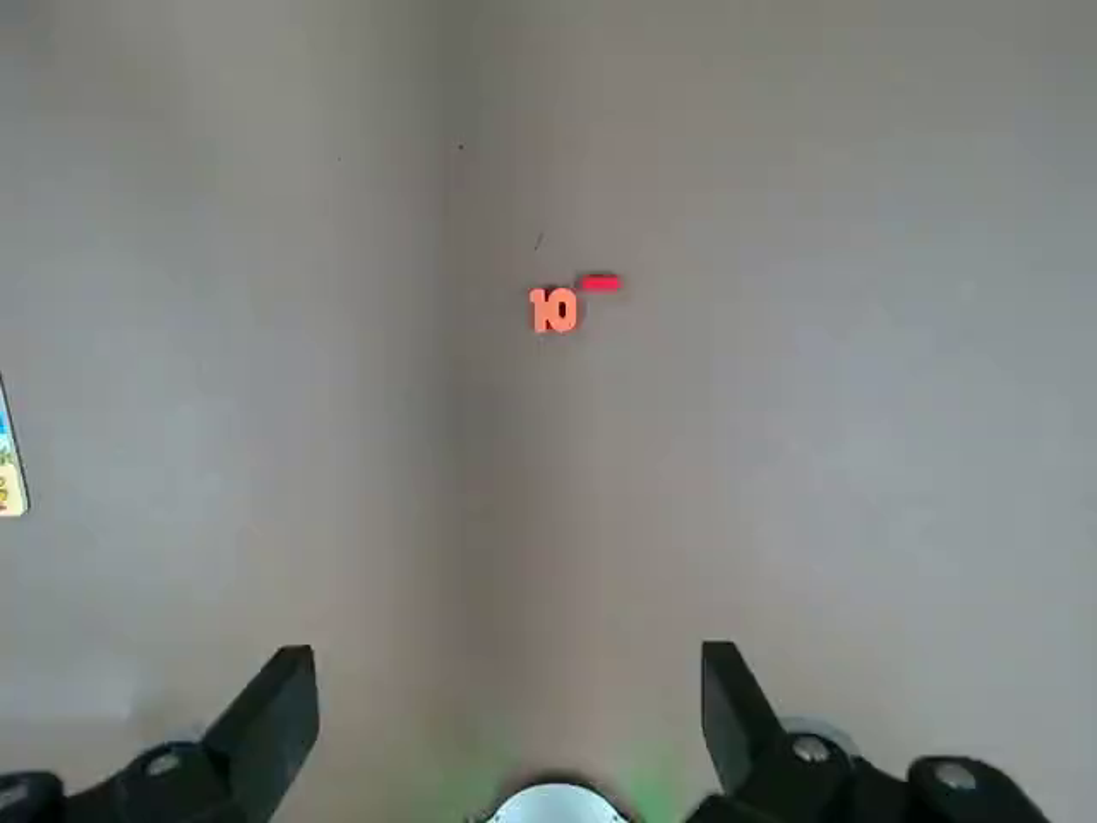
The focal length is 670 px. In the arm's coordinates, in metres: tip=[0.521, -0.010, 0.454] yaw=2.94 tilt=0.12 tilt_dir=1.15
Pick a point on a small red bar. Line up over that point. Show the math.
Small red bar: at (592, 282)
Going straight down, the gripper lands at: (555, 361)
Offset right in the picture ≈ 0.032 m
Offset up in the picture ≈ 0.070 m
Picture right, in the arm's axes = (cos(yaw), sin(yaw)) = (cos(2.94), sin(2.94)) = (-0.980, 0.200)
Picture up, in the arm's axes = (-sin(yaw), cos(yaw)) = (-0.200, -0.980)
Move = offset right * picture right + offset up * picture up = 0.032 * (-0.980, 0.200) + 0.070 * (-0.200, -0.980) = (-0.045, -0.062) m
Goal = tip + move = (0.521, -0.010) + (-0.045, -0.062) = (0.476, -0.072) m
Length of the move = sqrt((-0.045)^2 + (-0.062)^2) = 0.077 m
Lined up to begin with (within 0.02 m)? 0.077 >= 0.02, so no
